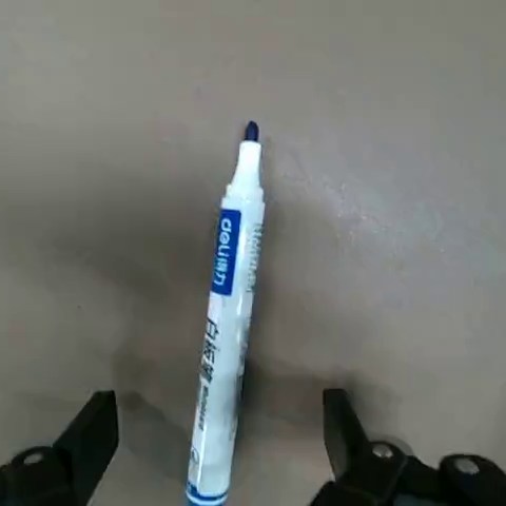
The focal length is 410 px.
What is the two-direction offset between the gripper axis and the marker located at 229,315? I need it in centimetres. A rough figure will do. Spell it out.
Right: zero centimetres / up: four centimetres

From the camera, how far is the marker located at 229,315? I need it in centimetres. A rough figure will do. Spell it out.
Fourteen centimetres

